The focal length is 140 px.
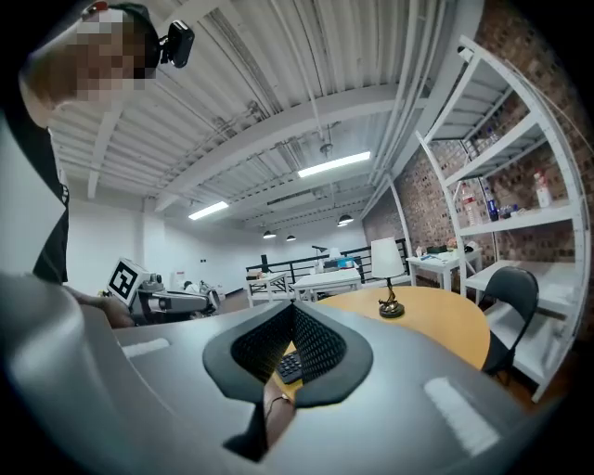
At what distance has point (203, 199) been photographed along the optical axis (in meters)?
3.557

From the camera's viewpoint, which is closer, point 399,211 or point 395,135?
point 395,135

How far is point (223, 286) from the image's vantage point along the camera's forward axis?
4.668 meters

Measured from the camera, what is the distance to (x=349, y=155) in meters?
1.946

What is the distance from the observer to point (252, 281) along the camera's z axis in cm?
270.2

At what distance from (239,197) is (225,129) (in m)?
2.482

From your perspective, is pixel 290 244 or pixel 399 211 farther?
pixel 290 244

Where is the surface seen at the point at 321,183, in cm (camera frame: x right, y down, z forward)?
(65.9, -131.1, 337.5)

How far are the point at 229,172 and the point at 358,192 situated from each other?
4228mm

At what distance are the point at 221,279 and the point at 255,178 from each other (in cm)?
376.4

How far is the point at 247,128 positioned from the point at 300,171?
106.5 centimetres

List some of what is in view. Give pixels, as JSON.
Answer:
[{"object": "keyboard", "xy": [290, 366]}]

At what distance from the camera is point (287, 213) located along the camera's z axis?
541.7 cm

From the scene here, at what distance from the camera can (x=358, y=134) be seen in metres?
2.174

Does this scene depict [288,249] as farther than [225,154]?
Yes

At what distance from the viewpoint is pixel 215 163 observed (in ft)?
6.149

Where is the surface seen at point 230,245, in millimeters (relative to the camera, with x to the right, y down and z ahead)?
(-2655, 410, 5472)

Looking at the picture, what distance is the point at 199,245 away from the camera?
4157 mm
